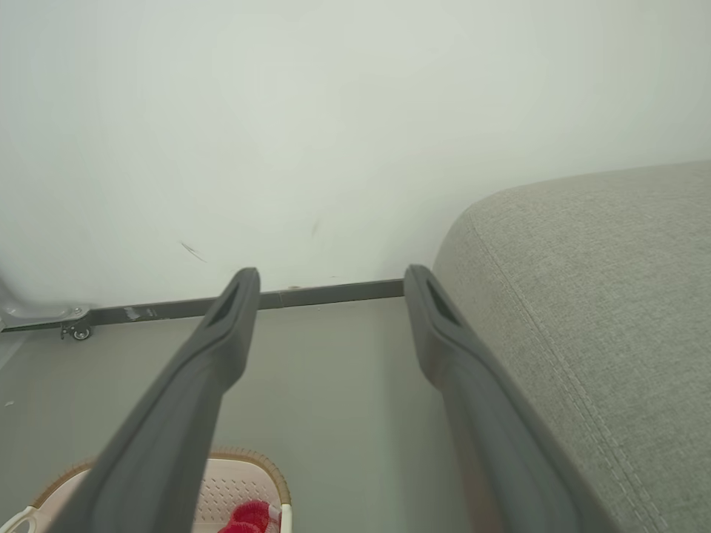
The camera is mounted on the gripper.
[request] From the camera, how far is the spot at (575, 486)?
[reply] Approximately 5.9 centimetres.
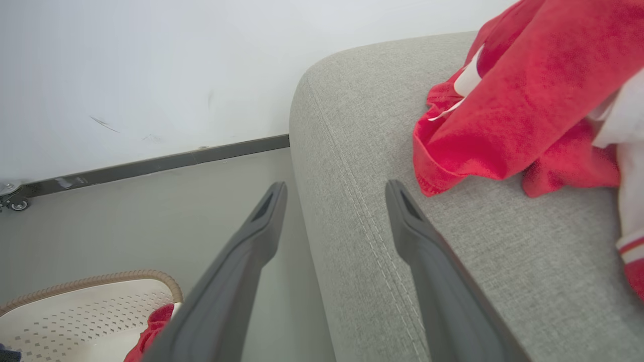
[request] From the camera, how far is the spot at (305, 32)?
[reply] Approximately 55.3 centimetres.
